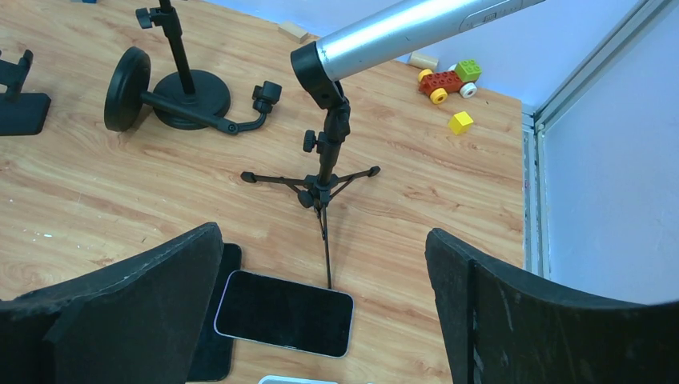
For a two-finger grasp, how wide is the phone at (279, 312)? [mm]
69
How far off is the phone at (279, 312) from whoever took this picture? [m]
0.379
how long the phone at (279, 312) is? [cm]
14.6
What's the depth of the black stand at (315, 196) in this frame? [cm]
40.6
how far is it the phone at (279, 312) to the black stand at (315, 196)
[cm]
13.6
